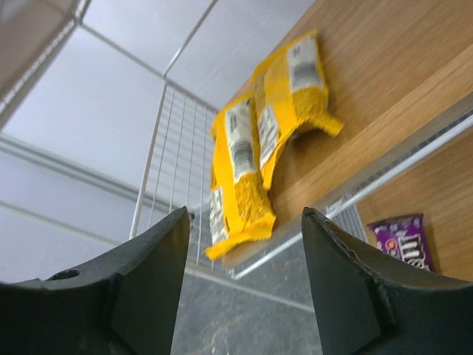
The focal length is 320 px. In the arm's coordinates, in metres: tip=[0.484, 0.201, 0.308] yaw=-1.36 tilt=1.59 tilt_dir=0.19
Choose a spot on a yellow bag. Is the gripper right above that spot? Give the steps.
Yellow bag: at (242, 214)
Going straight down, the gripper lands at: (306, 244)
Gap right in the picture ~ -0.035 m
Gap up in the picture ~ 0.030 m
Picture right, in the arm's axes = (cos(yaw), sin(yaw)) = (cos(-1.36), sin(-1.36)) = (0.209, -0.978)
Picture up, in the arm's axes = (-sin(yaw), cos(yaw)) = (0.978, 0.209)
Move = gap right * picture right + gap up * picture up = -0.035 * (0.209, -0.978) + 0.030 * (0.978, 0.209) = (0.022, 0.041) m
Target = tip + move = (0.484, 0.201) + (0.022, 0.041) = (0.506, 0.242) m
Distance to move = sqrt(0.022**2 + 0.041**2) = 0.047 m
Lined up (within 0.02 m)? 0.047 >= 0.02, so no
